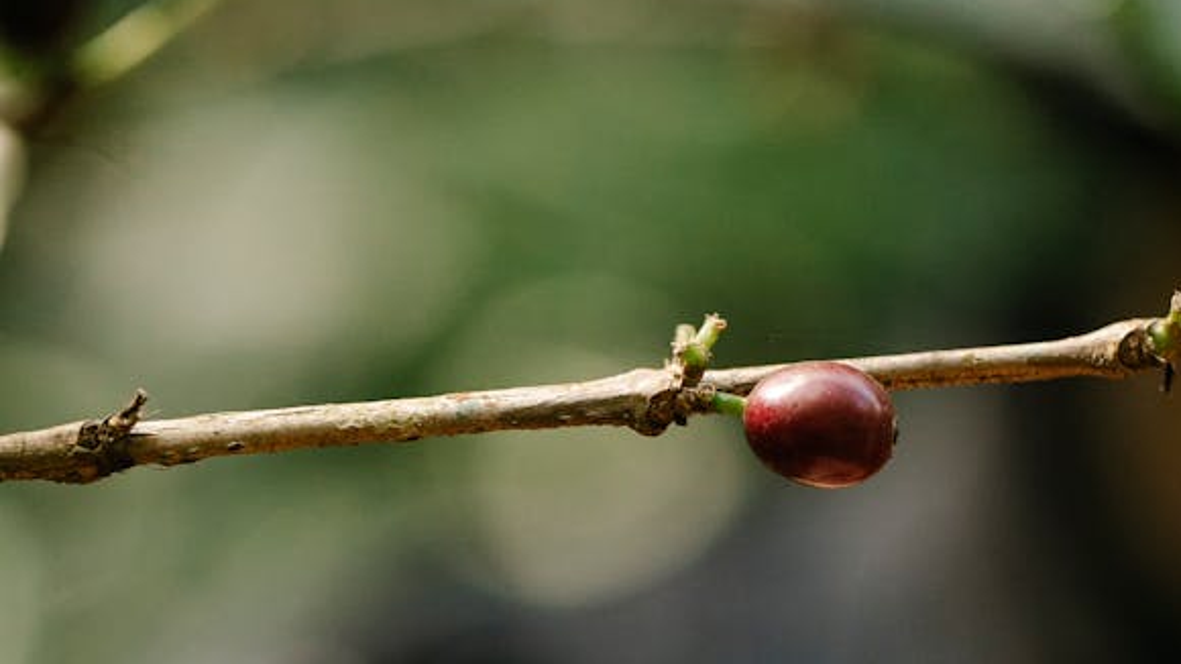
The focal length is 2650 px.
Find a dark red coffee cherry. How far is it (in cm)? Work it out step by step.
Position in the image: (821, 424)
Edges: (742, 412), (894, 434)
Size in the image = √((894 − 742)² + (434 − 412)²) = 154 px
True size ≈ 1.4 cm
Depth = focal length × true size ÷ size in the image = 2650 × 1.4 ÷ 154 = 24.1 cm
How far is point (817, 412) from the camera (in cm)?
24.3
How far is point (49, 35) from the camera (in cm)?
31.8
